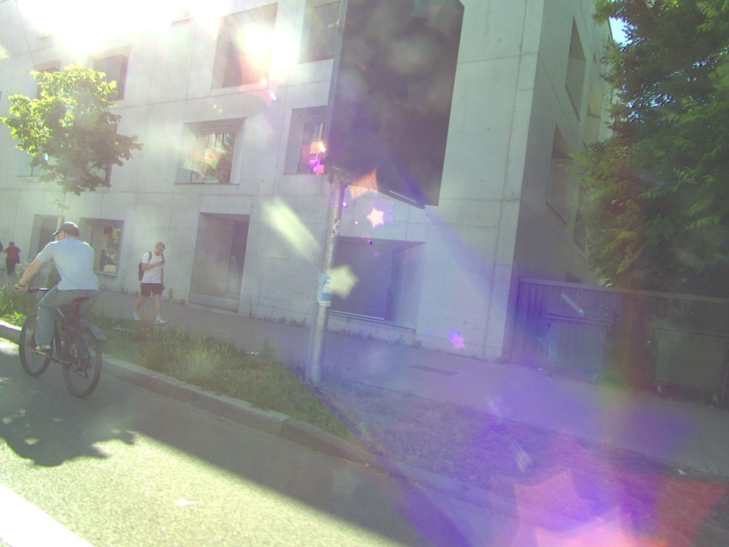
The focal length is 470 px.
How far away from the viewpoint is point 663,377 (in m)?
8.31

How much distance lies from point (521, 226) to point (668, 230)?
14.2ft

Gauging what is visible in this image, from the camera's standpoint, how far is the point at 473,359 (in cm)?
1060

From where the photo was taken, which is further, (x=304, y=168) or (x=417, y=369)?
(x=304, y=168)

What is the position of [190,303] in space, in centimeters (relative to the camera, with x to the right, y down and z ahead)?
(-583, 98, 1628)

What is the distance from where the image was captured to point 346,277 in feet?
43.3

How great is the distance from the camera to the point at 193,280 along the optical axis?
1645 centimetres

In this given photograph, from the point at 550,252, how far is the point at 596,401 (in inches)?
274

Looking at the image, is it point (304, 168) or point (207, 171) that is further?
point (207, 171)

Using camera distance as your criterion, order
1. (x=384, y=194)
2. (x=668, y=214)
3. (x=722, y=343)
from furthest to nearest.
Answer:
(x=722, y=343), (x=668, y=214), (x=384, y=194)

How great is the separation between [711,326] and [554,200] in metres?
7.45

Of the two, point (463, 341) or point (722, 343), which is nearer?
point (722, 343)

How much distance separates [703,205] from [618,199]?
3.77 feet

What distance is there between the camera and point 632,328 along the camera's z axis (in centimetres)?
955

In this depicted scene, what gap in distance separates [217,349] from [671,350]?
314 inches

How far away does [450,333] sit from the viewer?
11097mm

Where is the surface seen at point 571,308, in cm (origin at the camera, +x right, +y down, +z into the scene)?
(427, 70, 942)

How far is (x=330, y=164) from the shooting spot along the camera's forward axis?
222 inches

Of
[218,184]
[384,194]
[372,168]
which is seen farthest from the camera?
[218,184]

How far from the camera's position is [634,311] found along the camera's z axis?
375 inches

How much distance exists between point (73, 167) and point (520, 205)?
9250mm

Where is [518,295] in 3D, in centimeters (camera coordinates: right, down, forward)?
(371, 50, 1105)

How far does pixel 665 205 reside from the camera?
292 inches
